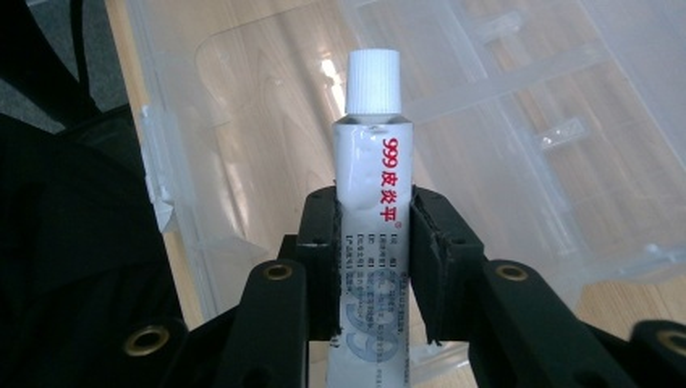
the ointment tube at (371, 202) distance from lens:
3.7 in.
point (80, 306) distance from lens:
10.5 in.
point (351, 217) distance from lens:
3.7 in.
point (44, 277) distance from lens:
10.5 in.
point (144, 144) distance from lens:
7.9 in.
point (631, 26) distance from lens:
12.8 in.
